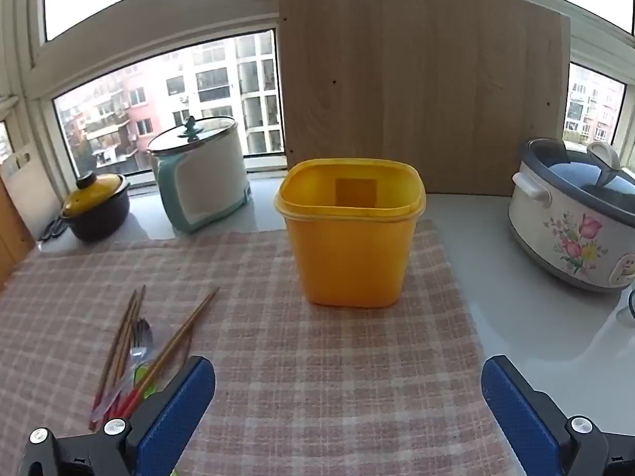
**If arms enter from the left and right edges of the photo and the nearer arm always does the grasp, should the left arm take the flowered rice cooker? Format: JSON**
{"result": "no"}

**Suppose the flowered rice cooker and a cup placed at the exact middle of the image trade positions. Which way does the flowered rice cooker travel, left or right? Format: JSON**
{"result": "left"}

